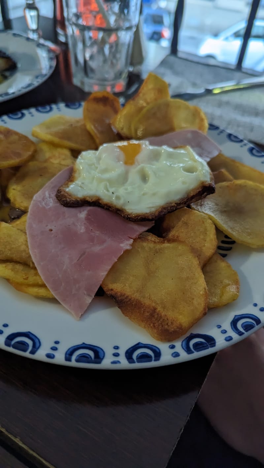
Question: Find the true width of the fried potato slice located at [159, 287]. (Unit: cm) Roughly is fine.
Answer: Around 6 cm, I'd say.

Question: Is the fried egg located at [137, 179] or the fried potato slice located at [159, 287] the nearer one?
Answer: The fried potato slice is closer.

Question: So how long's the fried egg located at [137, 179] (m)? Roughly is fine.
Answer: close to 0.11 m

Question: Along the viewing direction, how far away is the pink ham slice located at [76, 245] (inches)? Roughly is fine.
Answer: About 13 in from the camera.

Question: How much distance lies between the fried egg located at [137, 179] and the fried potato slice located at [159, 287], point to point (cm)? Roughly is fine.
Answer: About 10 cm, straight-line.

